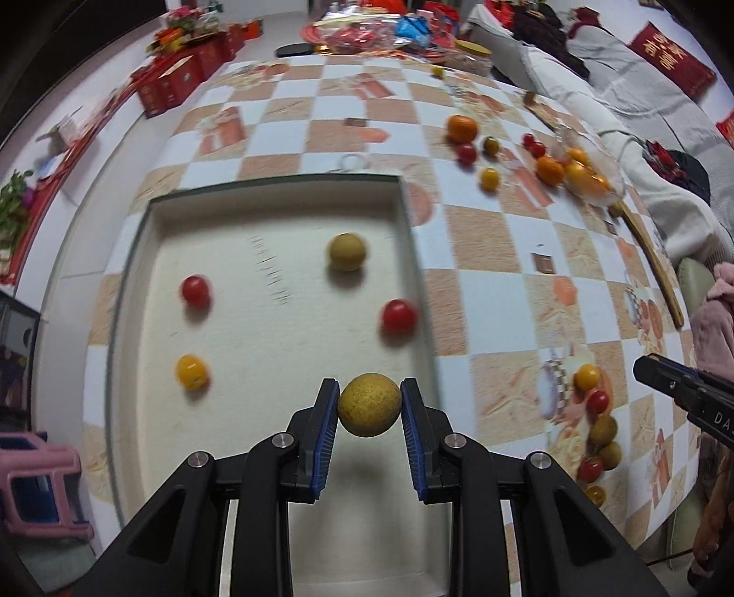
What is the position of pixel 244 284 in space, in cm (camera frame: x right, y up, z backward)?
(-8.8, 2.1, -18.5)

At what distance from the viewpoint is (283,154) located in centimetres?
23.9

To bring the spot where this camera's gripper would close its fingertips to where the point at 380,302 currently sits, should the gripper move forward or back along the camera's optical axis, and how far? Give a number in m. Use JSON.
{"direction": "forward", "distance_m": 0.061}

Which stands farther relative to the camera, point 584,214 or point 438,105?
point 438,105

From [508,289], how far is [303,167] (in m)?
0.211

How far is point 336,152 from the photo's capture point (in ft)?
0.801

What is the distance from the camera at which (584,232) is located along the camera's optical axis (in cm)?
24.6

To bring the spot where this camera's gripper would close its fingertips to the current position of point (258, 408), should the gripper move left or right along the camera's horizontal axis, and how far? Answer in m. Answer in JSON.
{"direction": "left", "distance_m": 0.069}

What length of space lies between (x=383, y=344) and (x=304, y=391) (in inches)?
2.30

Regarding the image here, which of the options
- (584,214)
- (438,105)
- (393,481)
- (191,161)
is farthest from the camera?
(438,105)

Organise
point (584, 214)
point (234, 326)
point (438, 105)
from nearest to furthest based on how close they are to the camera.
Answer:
point (234, 326), point (584, 214), point (438, 105)

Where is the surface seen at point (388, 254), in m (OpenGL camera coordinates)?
(0.014, 0.044, -0.205)

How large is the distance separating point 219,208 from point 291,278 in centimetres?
9.1

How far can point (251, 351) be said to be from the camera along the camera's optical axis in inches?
6.68

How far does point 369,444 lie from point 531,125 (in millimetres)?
480

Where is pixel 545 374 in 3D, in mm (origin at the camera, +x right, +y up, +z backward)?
(137, -47, -187)

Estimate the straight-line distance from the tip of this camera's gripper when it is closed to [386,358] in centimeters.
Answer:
5.0

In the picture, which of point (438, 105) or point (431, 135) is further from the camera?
point (438, 105)

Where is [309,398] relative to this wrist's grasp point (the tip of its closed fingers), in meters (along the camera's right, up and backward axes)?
(-0.036, -0.017, -0.034)

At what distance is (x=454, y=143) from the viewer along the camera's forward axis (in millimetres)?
268

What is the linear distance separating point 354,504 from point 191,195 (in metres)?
0.248

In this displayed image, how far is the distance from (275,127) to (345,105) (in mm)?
94

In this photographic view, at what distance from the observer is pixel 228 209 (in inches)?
7.79

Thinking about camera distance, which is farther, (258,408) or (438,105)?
(438,105)

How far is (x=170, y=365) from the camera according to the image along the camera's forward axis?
0.160 m

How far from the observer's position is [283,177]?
0.184 meters

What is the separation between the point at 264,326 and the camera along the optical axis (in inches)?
6.93
